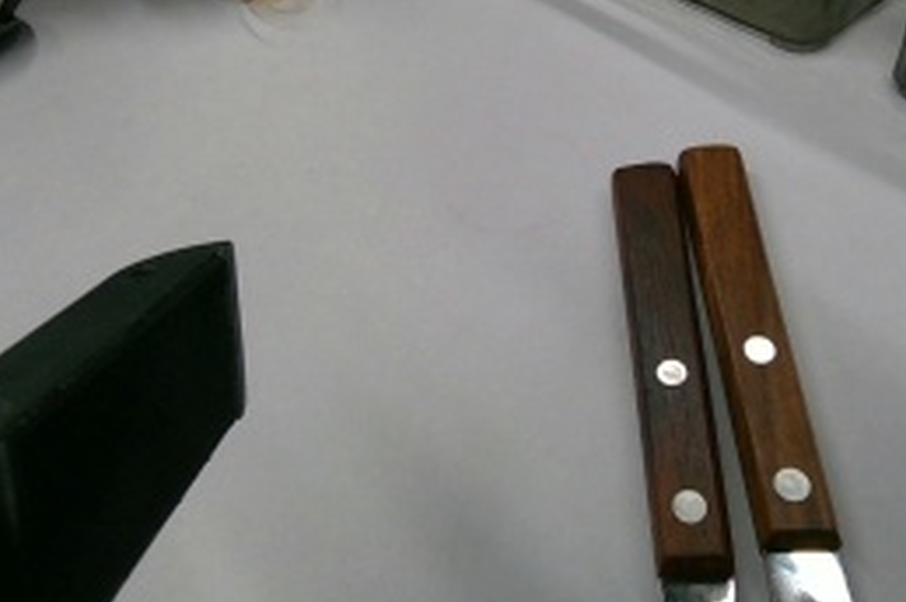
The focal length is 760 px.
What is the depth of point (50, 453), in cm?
6.1
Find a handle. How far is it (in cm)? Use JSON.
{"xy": [781, 474], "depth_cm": 13.1}
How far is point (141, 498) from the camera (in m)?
0.073
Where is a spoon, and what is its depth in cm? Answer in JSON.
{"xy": [5, 26], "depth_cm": 27.9}
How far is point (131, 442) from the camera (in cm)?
7.1
